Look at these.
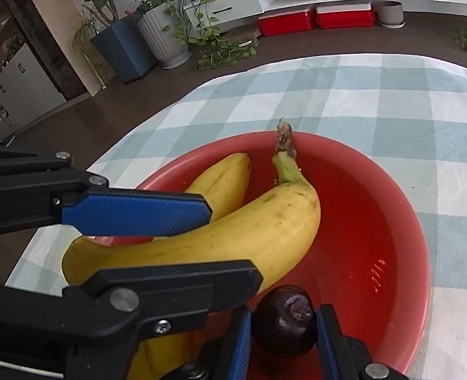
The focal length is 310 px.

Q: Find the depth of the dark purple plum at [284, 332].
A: The distance from the camera to the dark purple plum at [284, 332] is 10.2 centimetres.
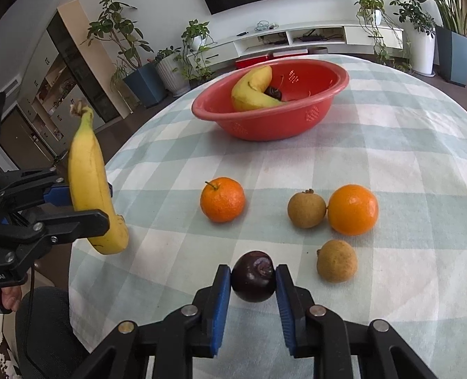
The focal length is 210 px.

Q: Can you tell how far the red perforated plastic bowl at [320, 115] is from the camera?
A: Looking through the camera, the red perforated plastic bowl at [320, 115] is about 20.9 centimetres away.
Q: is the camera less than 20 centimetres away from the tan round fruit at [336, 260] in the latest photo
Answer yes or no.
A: yes
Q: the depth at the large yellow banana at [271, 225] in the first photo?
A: Measured from the camera, the large yellow banana at [271, 225] in the first photo is 11.5 centimetres away.
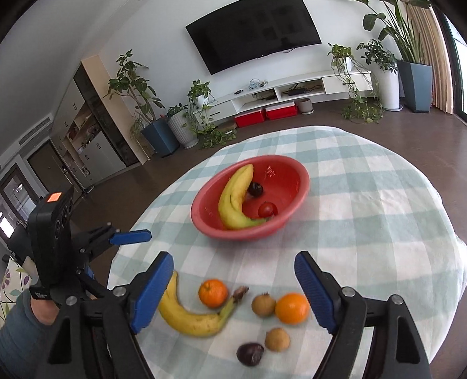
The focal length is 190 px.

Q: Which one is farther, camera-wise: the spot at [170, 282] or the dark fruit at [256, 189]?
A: Looking at the spot at [170, 282] and the dark fruit at [256, 189], the one further back is the dark fruit at [256, 189].
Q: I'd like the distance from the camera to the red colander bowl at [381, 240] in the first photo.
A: The red colander bowl at [381, 240] in the first photo is at a depth of 12.6 centimetres.
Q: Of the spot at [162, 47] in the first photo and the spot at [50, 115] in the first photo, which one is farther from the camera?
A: Comparing how far the spot at [50, 115] in the first photo and the spot at [162, 47] in the first photo are from the camera, the farther is the spot at [50, 115] in the first photo.
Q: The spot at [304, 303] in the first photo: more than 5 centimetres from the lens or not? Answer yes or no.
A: yes
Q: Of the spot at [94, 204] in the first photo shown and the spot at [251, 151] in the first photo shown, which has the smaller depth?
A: Looking at the spot at [94, 204] in the first photo shown and the spot at [251, 151] in the first photo shown, the camera sits closer to the spot at [94, 204] in the first photo shown.
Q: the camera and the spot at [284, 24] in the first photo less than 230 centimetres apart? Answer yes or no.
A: yes
